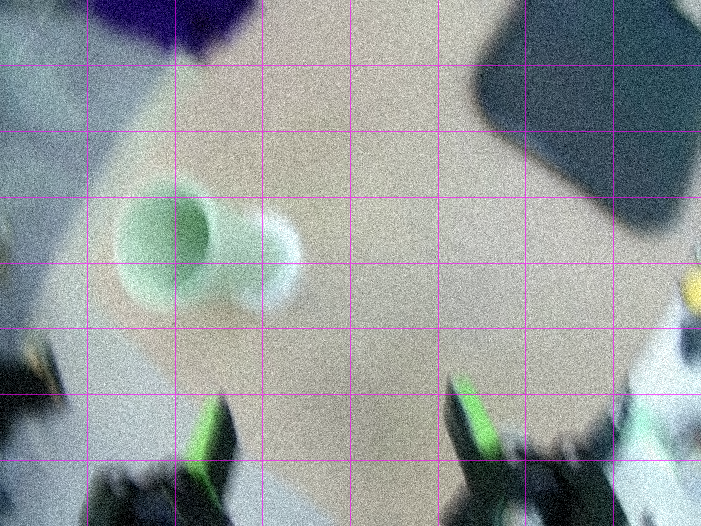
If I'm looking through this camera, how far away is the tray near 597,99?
34.0 centimetres from the camera.
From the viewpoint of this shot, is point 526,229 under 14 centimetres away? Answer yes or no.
no
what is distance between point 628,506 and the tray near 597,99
Around 46.9 centimetres, point to point.
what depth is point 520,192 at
The camera is 35.6 centimetres from point 520,192.
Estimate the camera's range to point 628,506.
I'd estimate 32.1 centimetres.
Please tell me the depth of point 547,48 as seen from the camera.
It's about 35.1 centimetres away.
